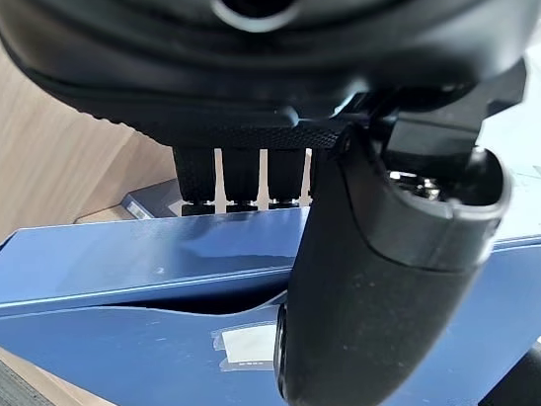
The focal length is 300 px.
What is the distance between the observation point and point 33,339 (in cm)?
11.4

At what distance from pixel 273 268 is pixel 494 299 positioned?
117 millimetres

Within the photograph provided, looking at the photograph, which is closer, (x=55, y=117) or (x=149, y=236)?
(x=149, y=236)

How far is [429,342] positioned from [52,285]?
0.121 meters

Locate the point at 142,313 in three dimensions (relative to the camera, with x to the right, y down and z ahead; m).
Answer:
(-0.048, 0.041, 0.112)

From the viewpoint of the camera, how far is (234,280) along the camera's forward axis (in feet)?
0.355

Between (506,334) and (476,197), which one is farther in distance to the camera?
(506,334)

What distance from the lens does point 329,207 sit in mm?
64

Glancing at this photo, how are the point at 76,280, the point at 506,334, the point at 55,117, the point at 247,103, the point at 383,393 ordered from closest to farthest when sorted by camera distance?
the point at 247,103 < the point at 383,393 < the point at 76,280 < the point at 506,334 < the point at 55,117

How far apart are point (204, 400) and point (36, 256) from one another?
0.112 meters

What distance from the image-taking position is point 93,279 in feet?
0.359

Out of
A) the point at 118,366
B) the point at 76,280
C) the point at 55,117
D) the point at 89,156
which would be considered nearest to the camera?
the point at 76,280

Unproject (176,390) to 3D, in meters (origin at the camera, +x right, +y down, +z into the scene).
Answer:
(-0.048, 0.095, 0.150)

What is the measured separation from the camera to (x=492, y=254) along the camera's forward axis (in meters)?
0.127

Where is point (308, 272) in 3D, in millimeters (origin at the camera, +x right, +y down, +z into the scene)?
(9, 17, 72)

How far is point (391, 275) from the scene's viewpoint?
2.23 inches

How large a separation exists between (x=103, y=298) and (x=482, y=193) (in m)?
0.117

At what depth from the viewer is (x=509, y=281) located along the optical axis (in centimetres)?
13.9

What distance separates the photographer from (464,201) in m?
0.060

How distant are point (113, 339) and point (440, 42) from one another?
0.458 feet

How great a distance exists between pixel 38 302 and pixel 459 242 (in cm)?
12.8

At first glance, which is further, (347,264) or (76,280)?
(76,280)

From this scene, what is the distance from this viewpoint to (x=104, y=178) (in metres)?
0.490
